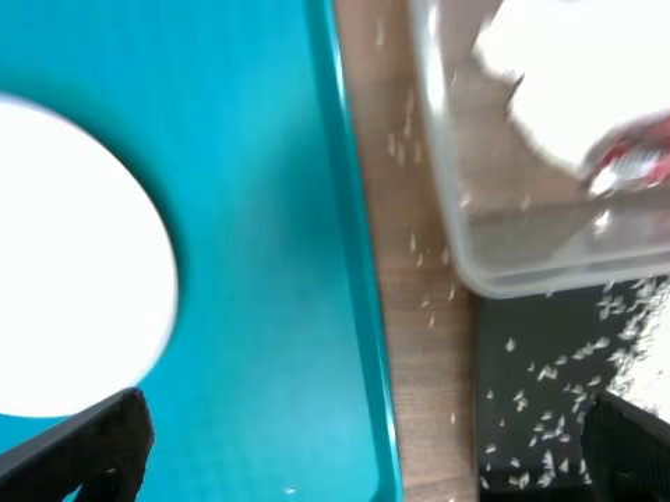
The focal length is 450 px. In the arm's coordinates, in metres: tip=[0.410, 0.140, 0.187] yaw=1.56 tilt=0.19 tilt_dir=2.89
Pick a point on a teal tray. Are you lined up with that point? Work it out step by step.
Teal tray: at (198, 81)
Where the gripper would land: (352, 230)
Error right in the picture ≈ -0.088 m
Error up in the picture ≈ 0.088 m
Picture right, in the arm's axes = (cos(yaw), sin(yaw)) = (cos(1.56), sin(1.56)) = (0.011, 1.000)
Picture up, in the arm's axes = (-sin(yaw), cos(yaw)) = (-1.000, 0.011)
Move = error right × picture right + error up × picture up = -0.088 × (0.011, 1.000) + 0.088 × (-1.000, 0.011) = (-0.089, -0.087) m
New position = tip + move = (0.410, 0.140) + (-0.089, -0.087) = (0.321, 0.053) m
Length of the move = √((-0.089)² + (-0.087)²) = 0.124 m
Lined up (within 0.02 m)? 0.124 ≥ 0.02, so no
